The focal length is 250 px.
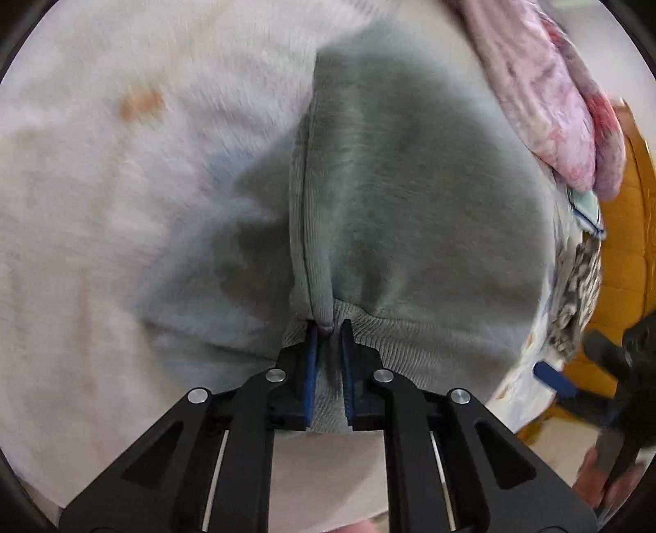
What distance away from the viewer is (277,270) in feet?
0.44

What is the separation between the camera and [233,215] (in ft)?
0.41

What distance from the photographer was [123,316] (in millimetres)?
100

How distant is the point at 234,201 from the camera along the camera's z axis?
0.13 m

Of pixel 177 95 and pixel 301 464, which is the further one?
pixel 301 464

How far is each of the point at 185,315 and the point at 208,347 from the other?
22 millimetres

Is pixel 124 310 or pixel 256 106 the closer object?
pixel 124 310

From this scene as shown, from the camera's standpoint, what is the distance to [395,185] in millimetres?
132

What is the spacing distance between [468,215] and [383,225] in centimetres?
5.6

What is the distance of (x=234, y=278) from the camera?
0.13 meters

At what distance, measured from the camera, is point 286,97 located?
0.14 meters

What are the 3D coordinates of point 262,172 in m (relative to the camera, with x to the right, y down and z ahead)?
(-0.038, -0.052, 0.132)

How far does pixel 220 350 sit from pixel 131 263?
0.07m

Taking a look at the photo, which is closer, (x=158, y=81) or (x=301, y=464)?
(x=158, y=81)

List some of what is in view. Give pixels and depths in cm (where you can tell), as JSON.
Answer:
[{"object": "pale bedspread", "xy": [103, 197]}, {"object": "grey sweatshirt", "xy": [402, 197], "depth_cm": 13.2}, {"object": "ribbed hem", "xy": [410, 340], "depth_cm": 12.6}, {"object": "pink-purple quilt", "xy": [554, 103]}]

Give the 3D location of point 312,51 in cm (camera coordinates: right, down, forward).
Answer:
(-1.3, -16.5, 14.2)

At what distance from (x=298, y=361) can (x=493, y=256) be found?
0.427 feet

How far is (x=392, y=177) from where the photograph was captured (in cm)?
13.2
